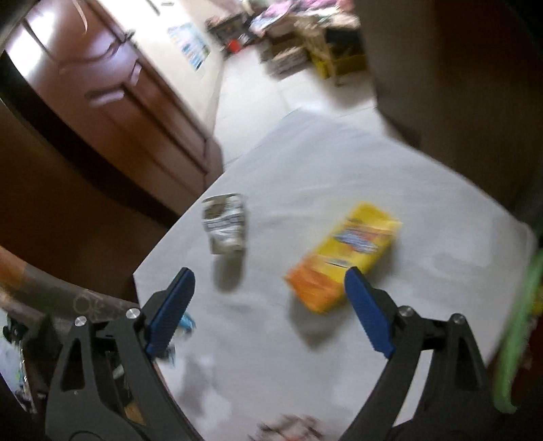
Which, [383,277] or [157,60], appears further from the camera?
[157,60]

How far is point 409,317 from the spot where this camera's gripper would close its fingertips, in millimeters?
86

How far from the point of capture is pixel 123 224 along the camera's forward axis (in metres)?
0.441

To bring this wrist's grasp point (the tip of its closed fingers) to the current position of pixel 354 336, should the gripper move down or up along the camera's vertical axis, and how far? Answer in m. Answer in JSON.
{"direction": "down", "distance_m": 0.099}

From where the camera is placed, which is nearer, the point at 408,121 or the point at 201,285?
the point at 201,285

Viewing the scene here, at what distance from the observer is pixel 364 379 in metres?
0.158

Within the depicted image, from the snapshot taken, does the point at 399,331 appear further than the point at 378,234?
No

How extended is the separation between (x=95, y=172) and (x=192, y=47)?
85.81 inches

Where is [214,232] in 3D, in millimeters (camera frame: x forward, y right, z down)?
(277, -76, 24)

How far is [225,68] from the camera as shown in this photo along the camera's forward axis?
2512 mm

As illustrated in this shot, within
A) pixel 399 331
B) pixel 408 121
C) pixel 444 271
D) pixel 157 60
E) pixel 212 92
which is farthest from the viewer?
pixel 212 92

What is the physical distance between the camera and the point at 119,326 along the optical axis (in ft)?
0.190

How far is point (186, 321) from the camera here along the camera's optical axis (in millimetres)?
277

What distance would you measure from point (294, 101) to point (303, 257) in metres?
1.308

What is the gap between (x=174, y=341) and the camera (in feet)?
0.897

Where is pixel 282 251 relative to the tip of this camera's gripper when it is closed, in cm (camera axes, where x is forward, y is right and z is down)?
(15.1, 1.5, 1.4)

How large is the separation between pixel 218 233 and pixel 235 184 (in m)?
0.134

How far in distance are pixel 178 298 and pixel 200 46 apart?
2.955 m

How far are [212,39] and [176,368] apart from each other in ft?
13.373

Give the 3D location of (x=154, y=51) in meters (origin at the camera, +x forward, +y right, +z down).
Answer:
(0.942, -0.791, -1.119)

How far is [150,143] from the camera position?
0.601 metres

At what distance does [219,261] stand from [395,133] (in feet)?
3.202

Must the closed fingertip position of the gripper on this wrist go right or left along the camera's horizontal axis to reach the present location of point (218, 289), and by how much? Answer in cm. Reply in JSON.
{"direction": "left", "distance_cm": 7.7}

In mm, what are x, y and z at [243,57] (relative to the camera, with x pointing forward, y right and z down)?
(2500, -395, -2375)

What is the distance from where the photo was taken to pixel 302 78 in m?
1.405

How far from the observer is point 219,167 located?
3.701ft

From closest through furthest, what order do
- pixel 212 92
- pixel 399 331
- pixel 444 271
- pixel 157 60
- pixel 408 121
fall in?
pixel 399 331 < pixel 444 271 < pixel 408 121 < pixel 157 60 < pixel 212 92
